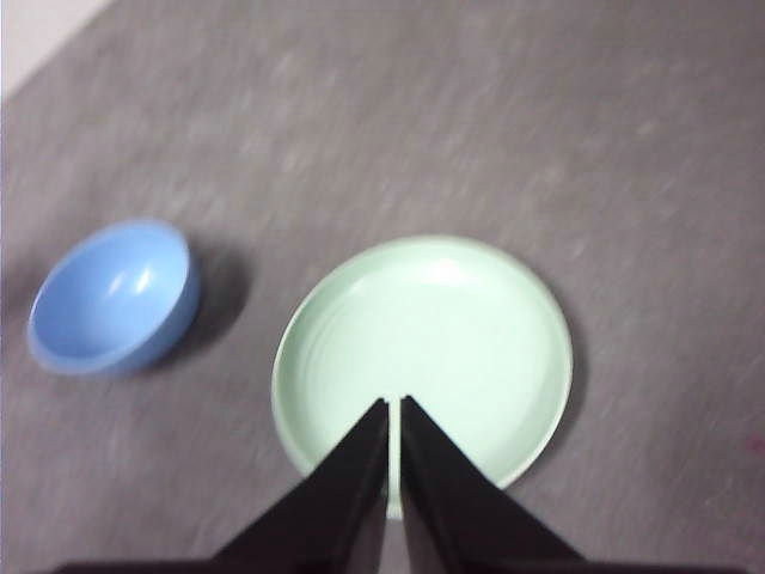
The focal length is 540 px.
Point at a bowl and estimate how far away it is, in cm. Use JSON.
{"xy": [111, 295], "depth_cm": 48.3}
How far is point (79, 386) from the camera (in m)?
0.451
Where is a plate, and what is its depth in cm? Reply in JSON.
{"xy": [426, 352], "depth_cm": 39.0}
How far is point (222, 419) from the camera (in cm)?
40.1
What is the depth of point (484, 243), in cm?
43.5
